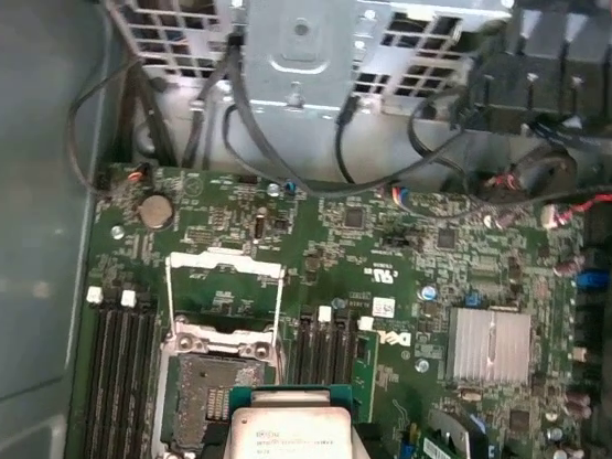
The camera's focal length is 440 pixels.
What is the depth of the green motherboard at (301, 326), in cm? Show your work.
True size ≈ 30.0 cm
Opposite edges: (80, 323), (570, 330)
Apparent size = √((570 - 80)² + (330 - 323)²) = 490 px
Distance = focal length · true size / apparent size = 440 · 30.0 / 490 = 26.9 cm
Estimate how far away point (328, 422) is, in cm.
15.3
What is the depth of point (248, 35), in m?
0.20
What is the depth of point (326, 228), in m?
0.27
